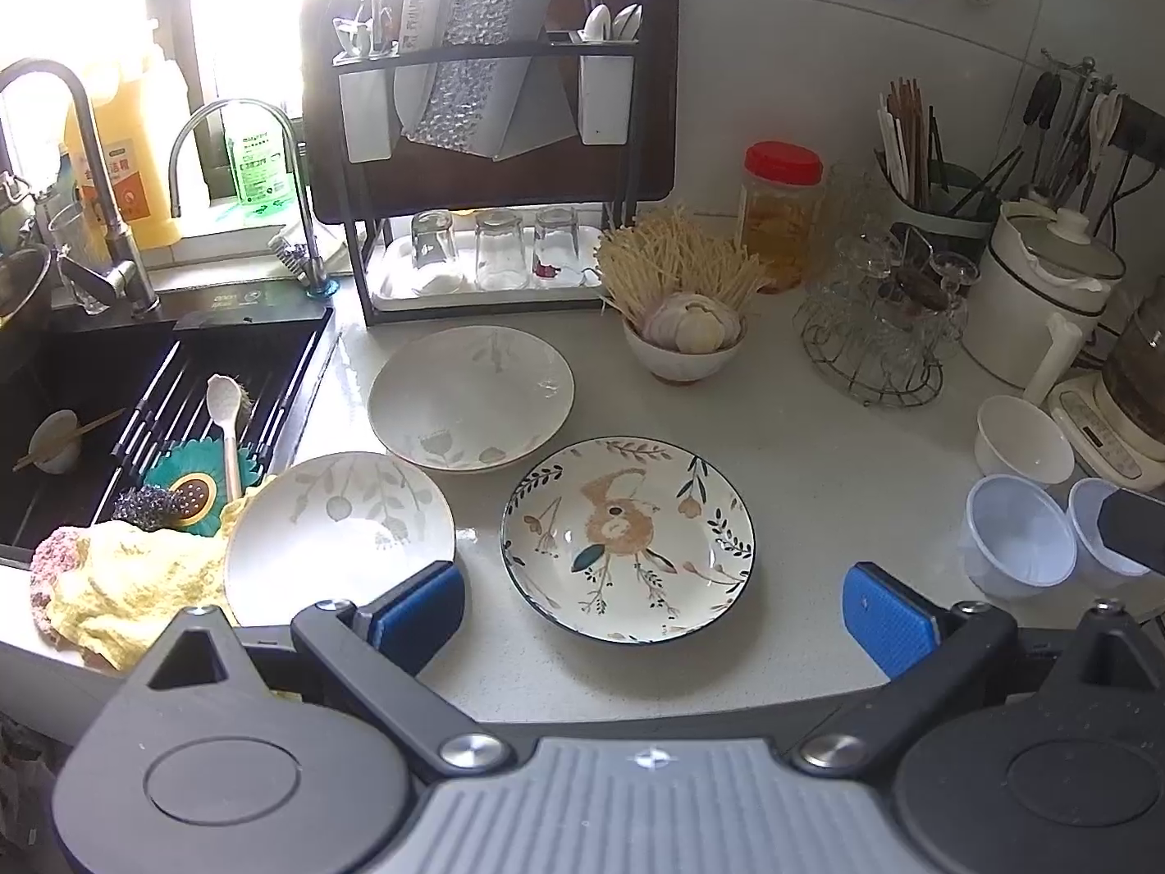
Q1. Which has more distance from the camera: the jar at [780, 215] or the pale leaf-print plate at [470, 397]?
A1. The jar.

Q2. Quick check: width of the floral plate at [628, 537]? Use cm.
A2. 18.8 cm.

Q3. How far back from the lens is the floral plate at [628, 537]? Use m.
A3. 0.471 m.

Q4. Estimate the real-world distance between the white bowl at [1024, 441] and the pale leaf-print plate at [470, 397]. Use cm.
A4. 57.5 cm.

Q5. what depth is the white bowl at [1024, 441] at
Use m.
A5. 0.583 m.

